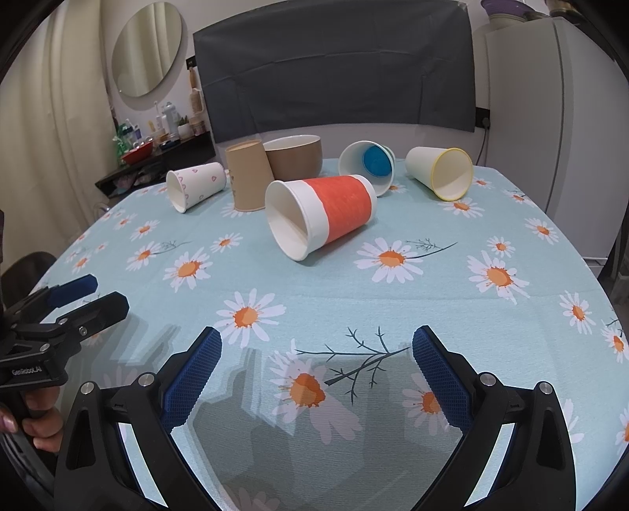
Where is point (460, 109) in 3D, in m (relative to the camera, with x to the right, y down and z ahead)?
(0.584, -0.608, 0.690)

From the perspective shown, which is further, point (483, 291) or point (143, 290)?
point (143, 290)

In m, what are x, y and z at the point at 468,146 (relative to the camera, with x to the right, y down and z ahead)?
(0.649, -0.485, 0.778)

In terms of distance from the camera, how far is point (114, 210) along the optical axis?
0.487 meters

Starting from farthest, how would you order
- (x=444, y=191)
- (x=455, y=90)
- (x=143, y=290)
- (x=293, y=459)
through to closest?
1. (x=455, y=90)
2. (x=444, y=191)
3. (x=143, y=290)
4. (x=293, y=459)

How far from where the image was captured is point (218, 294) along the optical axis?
196mm

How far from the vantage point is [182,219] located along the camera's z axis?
333 millimetres

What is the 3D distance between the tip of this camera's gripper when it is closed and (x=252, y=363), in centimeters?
5.2

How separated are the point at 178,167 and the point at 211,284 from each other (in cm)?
86.4

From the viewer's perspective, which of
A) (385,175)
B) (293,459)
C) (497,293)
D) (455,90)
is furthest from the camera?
(455,90)

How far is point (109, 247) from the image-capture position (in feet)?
1.018

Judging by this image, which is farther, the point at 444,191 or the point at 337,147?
the point at 337,147

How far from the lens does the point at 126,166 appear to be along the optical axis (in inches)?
33.38

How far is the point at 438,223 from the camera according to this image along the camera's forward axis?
9.59 inches

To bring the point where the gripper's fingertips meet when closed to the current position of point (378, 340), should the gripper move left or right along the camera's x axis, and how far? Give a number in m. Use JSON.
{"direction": "right", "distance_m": 0.041}

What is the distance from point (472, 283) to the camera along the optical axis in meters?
0.170

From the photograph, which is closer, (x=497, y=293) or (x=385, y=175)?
(x=497, y=293)

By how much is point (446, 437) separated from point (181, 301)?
0.226 metres

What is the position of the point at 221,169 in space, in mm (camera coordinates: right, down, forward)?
(-158, -157, 371)

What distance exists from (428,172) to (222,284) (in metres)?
0.275

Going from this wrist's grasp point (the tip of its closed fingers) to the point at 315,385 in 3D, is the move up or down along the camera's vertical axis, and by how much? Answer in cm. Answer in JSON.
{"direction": "down", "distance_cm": 3.6}

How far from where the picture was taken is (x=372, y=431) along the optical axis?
10.1cm

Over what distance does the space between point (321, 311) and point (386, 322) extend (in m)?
0.047

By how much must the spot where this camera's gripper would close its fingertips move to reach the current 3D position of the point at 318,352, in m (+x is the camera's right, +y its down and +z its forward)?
(0.002, 0.021, 0.016)

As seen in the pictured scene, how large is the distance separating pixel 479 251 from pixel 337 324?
0.163m

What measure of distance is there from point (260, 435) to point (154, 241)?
11.94 inches

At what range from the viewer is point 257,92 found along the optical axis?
0.811 metres
